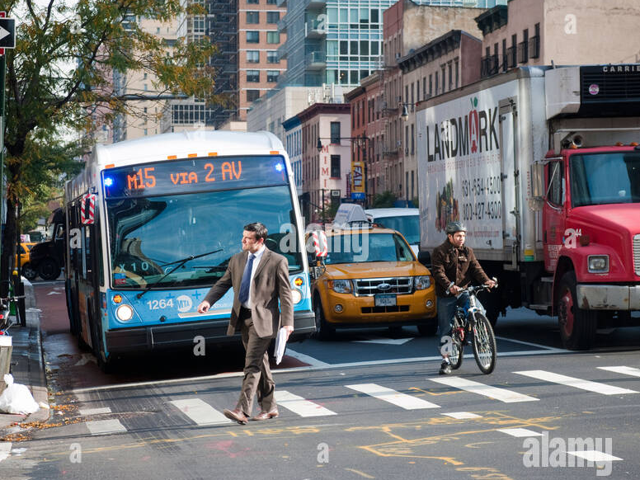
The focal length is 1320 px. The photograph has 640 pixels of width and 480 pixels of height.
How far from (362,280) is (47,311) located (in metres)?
19.3

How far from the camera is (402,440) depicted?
10.9m

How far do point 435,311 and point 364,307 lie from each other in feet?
4.37

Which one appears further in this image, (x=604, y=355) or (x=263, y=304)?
(x=604, y=355)

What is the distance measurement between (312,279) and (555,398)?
9.98 m

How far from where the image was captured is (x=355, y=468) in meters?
9.49

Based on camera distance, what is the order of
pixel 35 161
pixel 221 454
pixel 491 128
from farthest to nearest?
pixel 35 161
pixel 491 128
pixel 221 454

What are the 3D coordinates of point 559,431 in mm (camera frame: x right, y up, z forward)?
(2025, -1621, 11100)

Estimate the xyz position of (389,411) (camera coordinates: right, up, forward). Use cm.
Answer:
(69, -169, 1295)

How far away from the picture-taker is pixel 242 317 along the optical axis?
1299 centimetres

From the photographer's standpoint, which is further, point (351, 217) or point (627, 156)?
point (351, 217)

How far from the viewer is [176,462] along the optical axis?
10099 millimetres

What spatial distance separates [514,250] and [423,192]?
18.2 ft

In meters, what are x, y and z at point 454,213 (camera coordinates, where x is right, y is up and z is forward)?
(2.43, 0.48, 23.83)

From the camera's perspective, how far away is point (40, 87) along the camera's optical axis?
25032 mm

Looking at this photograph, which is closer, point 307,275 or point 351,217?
point 307,275

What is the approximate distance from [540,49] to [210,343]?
57476mm

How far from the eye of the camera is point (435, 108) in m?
24.8

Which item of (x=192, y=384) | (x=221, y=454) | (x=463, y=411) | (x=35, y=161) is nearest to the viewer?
(x=221, y=454)

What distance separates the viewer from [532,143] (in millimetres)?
20165

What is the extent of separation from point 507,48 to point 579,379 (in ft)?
210

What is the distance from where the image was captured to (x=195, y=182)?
17785mm

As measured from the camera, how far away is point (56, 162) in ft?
96.5
